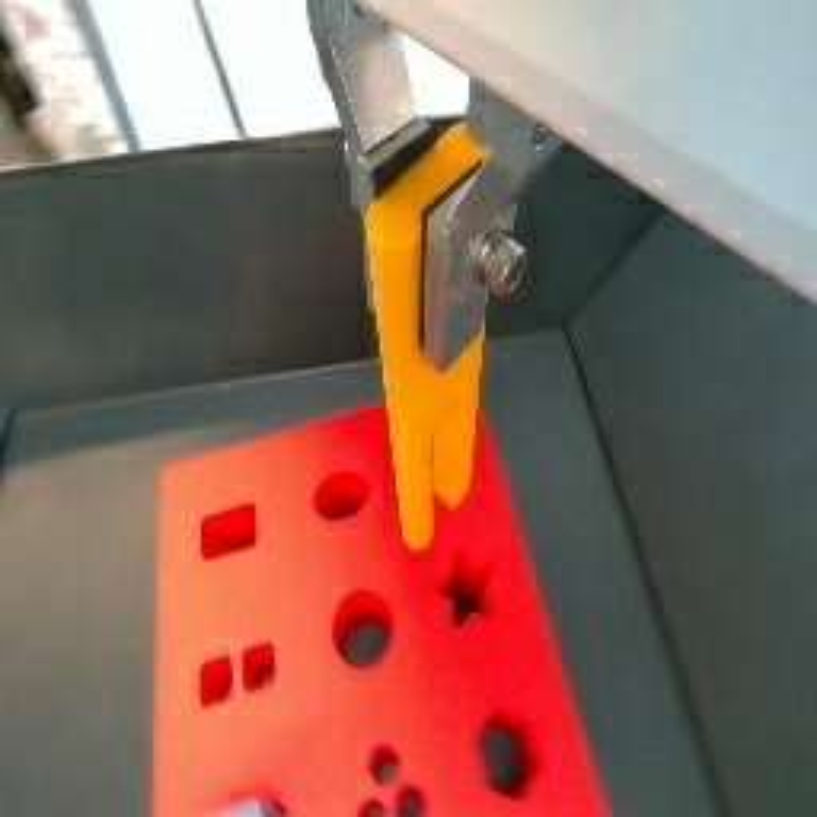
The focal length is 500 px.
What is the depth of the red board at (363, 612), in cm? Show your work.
Actual size: about 23.5 cm
Opposite edges: (157, 612), (544, 612)
Apparent size = 544 - 157 = 387 px
Depth = focal length * actual size / apparent size = 500 * 23.5 / 387 = 30.4 cm
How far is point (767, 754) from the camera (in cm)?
28.6
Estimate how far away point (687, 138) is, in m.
0.063
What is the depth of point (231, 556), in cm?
31.7
